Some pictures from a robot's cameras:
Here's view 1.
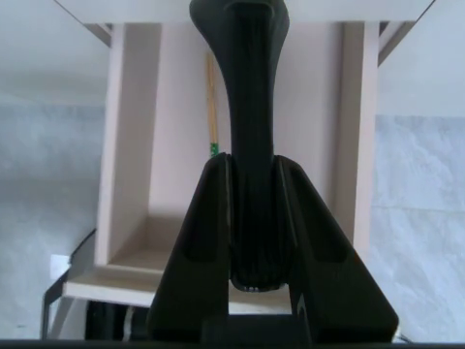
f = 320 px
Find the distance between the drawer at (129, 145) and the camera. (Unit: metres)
0.483 metres
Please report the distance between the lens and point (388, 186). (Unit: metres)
0.890 metres
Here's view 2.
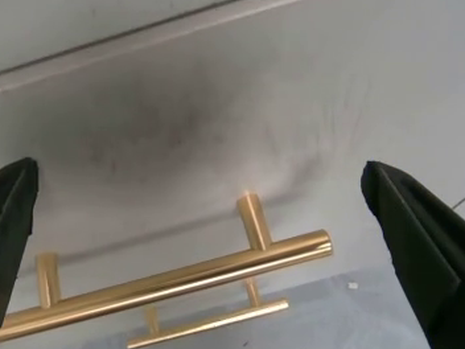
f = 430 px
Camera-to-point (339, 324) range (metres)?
0.614 metres
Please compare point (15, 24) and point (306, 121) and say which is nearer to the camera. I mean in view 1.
point (15, 24)
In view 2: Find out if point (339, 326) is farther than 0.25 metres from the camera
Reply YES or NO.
YES
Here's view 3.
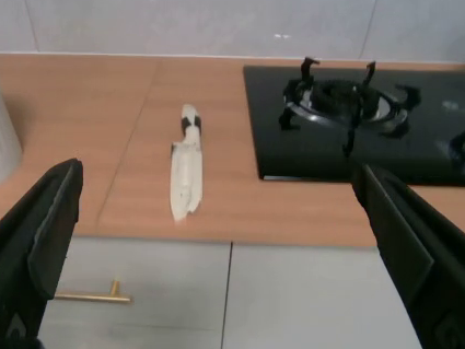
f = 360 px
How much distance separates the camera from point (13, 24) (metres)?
0.820 metres
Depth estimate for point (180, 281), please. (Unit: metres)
0.490 metres
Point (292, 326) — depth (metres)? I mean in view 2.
0.617 metres
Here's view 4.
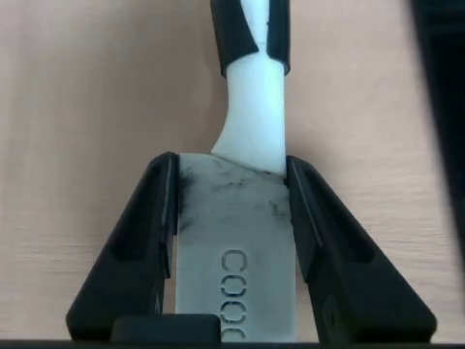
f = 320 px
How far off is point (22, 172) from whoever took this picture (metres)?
0.163 metres
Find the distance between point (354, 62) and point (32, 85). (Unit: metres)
0.190 metres
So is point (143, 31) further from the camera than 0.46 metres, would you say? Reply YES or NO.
NO
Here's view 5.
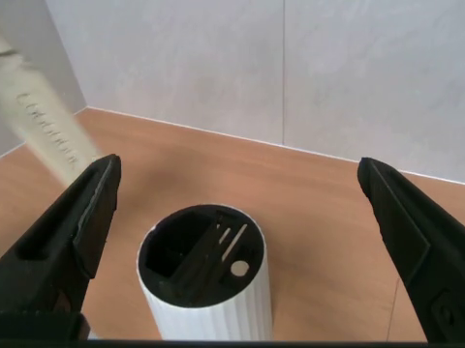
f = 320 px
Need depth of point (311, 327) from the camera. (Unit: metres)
0.488 metres
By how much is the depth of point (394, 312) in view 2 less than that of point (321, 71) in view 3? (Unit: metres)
0.200 metres
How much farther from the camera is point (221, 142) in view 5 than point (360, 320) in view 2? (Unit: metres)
0.287 metres
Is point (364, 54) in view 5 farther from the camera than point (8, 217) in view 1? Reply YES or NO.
NO
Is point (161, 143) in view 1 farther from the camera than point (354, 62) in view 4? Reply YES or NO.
YES
